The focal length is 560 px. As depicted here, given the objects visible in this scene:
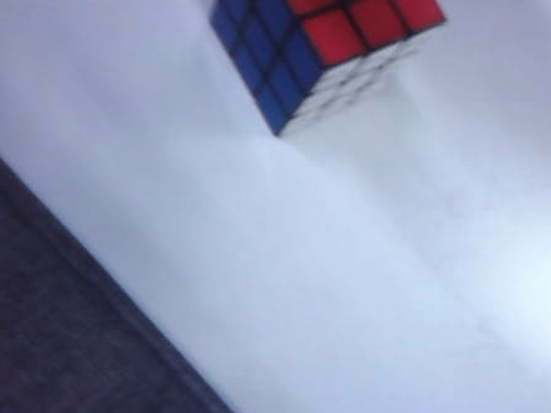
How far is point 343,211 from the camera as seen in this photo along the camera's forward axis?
0.775 ft

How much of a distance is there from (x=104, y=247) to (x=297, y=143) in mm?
87

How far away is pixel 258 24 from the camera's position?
0.208 m

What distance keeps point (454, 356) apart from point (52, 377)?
0.511 feet

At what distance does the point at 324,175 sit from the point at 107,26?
0.335 feet

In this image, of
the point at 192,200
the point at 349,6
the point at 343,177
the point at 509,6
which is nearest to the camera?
the point at 349,6

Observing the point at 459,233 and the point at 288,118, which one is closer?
the point at 288,118

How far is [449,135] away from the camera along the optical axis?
10.34 inches

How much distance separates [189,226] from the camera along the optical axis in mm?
216

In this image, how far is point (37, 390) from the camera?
17.0 centimetres

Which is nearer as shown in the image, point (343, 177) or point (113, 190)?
point (113, 190)

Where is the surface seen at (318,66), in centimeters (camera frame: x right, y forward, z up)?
(1.4, 18.8, 4.6)

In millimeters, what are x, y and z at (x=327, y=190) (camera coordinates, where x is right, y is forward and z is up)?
(22, 236, 7)

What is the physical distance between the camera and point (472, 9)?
287 mm

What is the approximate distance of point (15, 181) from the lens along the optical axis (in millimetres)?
190

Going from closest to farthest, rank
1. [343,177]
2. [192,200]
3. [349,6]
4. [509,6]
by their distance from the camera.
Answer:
[349,6] → [192,200] → [343,177] → [509,6]

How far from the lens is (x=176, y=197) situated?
0.217 metres

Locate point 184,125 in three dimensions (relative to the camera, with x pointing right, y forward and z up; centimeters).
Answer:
(-3.5, 22.6, 3.1)

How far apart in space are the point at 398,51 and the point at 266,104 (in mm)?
57

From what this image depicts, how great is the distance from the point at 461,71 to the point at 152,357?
7.76 inches

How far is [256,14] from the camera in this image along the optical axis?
0.675ft

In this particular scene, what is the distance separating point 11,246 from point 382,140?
0.152 meters
